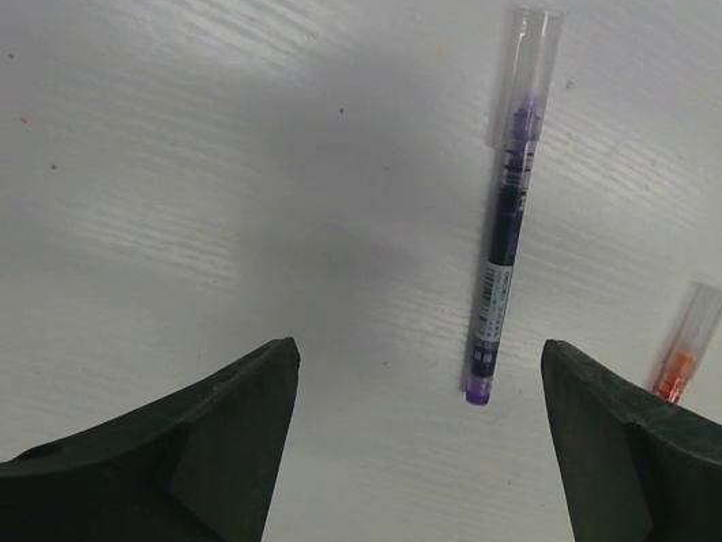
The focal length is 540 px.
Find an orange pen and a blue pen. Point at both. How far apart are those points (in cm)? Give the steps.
Orange pen: at (710, 301), depth ≈ 22.1 cm
Blue pen: at (531, 70), depth ≈ 17.5 cm
Offset across the image ≈ 11.3 cm
Depth offset = 22.1 − 17.5 = 4.6 cm
Total distance = √(offset across the image² + depth offset²) = √(11.3² + 4.6²) = 12.2 cm
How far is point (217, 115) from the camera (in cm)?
16.1
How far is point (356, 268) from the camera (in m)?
0.187
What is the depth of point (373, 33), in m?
0.162
